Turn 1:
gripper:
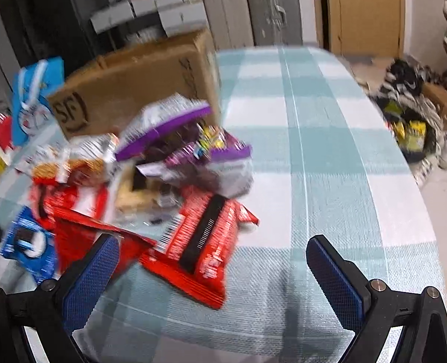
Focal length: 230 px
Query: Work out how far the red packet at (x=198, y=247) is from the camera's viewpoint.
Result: 13.2 centimeters
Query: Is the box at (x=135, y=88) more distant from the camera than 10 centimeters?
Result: yes
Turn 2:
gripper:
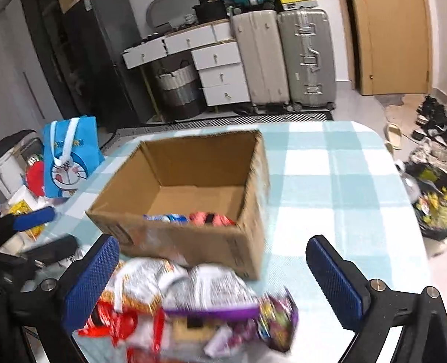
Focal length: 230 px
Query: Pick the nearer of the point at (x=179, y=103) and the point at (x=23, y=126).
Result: the point at (x=179, y=103)
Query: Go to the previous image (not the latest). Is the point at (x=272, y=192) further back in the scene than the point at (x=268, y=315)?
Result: yes
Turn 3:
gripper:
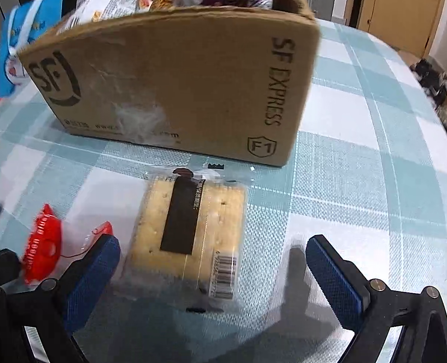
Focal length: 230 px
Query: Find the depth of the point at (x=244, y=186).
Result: 14.5 centimeters
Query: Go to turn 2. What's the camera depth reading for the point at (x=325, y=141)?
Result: 40.8 centimeters
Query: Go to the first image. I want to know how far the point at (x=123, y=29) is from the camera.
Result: 156.2 centimeters
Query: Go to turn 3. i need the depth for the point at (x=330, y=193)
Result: 13.9 centimeters
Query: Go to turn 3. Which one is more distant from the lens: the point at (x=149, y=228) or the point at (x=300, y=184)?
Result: the point at (x=300, y=184)
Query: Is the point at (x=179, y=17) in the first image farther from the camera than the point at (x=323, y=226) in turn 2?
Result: yes
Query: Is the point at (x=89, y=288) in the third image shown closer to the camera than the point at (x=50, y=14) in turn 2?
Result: yes
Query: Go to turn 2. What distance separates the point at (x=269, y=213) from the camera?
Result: 30.6 centimeters
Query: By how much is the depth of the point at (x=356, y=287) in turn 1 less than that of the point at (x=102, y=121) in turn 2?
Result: 209.7 centimeters
